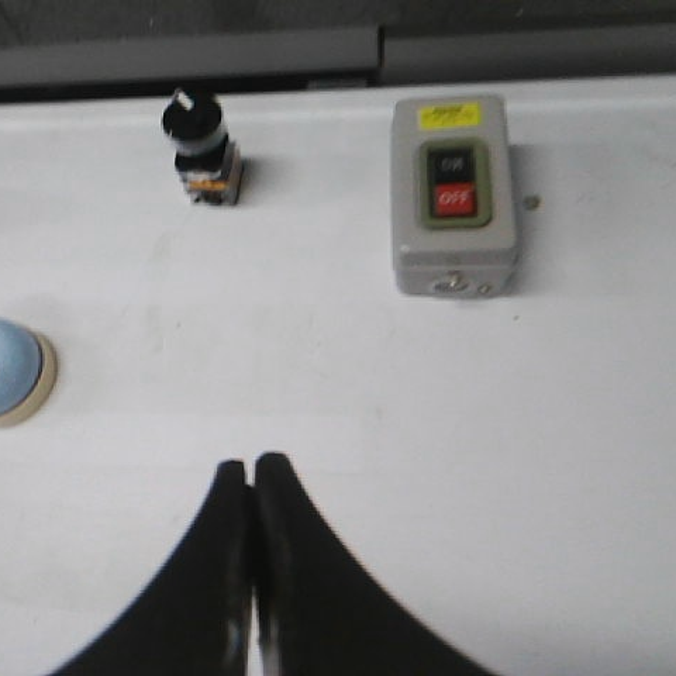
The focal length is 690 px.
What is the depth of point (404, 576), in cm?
31.8
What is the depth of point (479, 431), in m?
0.34
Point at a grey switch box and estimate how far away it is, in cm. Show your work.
Location: (451, 175)
Edge pixels: (450, 98), (458, 295)
Span in the image = √((458 - 450)² + (295 - 98)²) = 197 px
True span ≈ 10.4 cm
Distance from the camera = focal length · true span / span in the image = 690 · 10.4 / 197 = 36.4 cm
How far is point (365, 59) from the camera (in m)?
0.44
